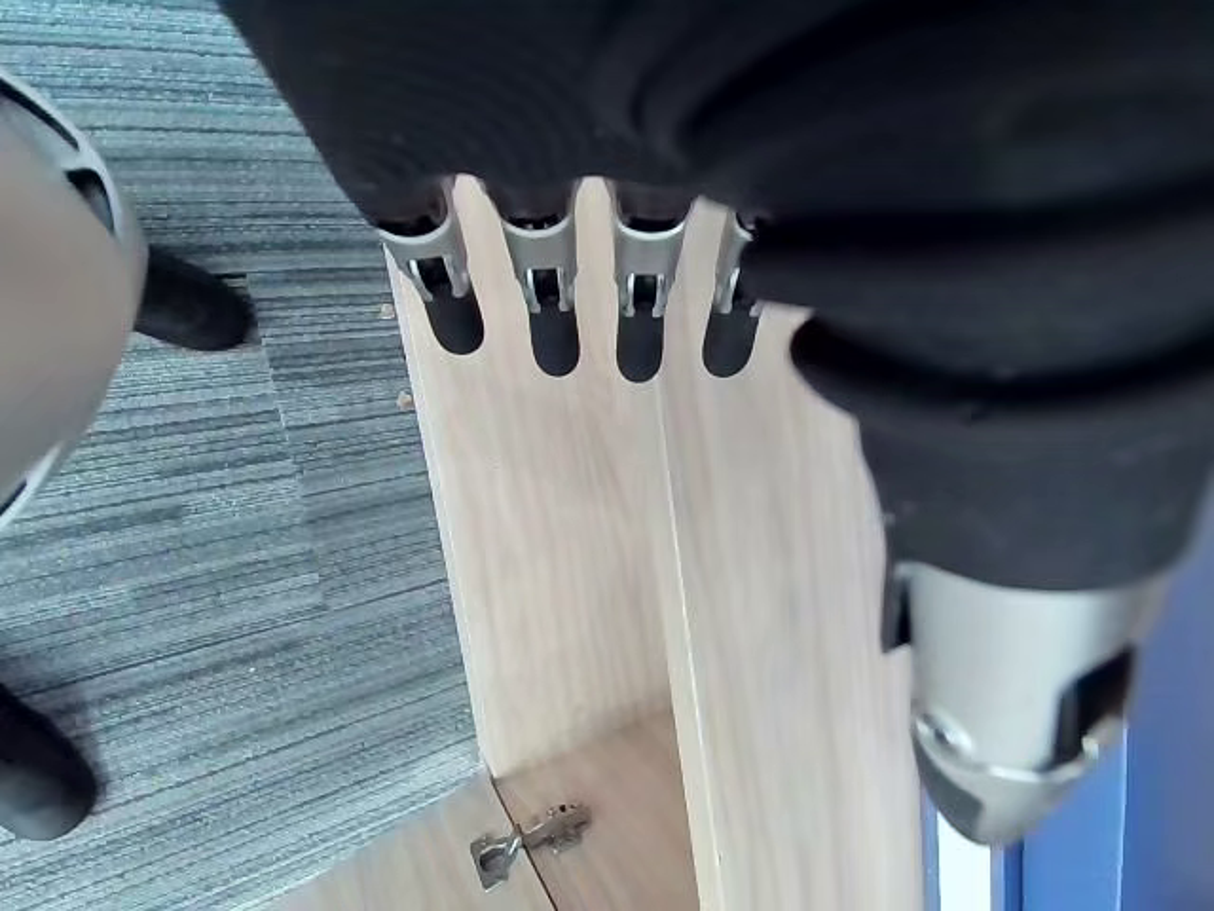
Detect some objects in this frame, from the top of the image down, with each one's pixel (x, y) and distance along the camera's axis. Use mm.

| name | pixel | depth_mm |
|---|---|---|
| metal cabinet hinge | [560, 830] | 517 |
| light wooden cabinet | [738, 879] | 209 |

